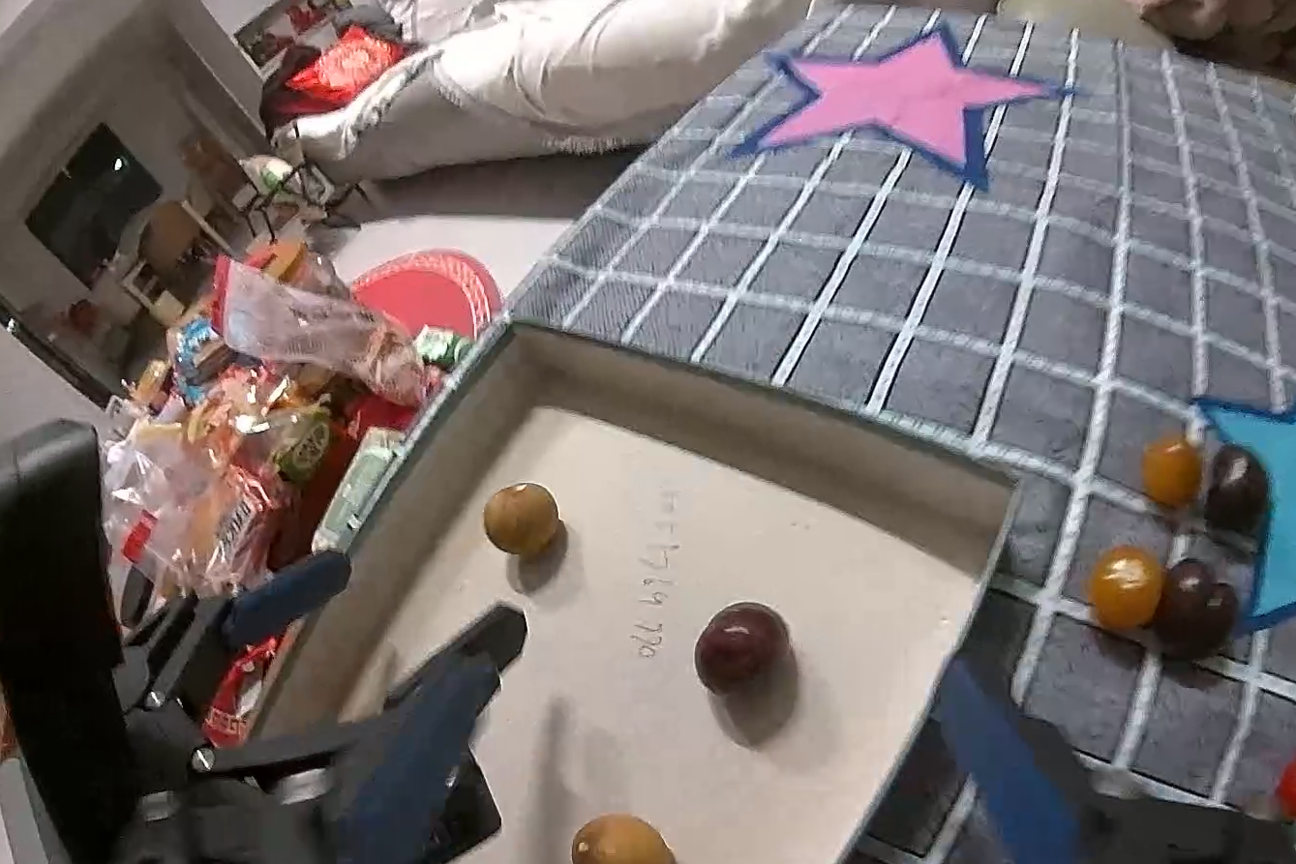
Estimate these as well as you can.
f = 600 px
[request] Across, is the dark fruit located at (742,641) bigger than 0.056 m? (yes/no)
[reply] No
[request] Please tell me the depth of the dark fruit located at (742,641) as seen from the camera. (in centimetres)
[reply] 15.4 cm
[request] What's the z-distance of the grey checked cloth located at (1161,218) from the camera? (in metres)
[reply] 0.200 m
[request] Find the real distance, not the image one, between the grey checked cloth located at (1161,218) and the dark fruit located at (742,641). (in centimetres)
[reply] 27.4 cm
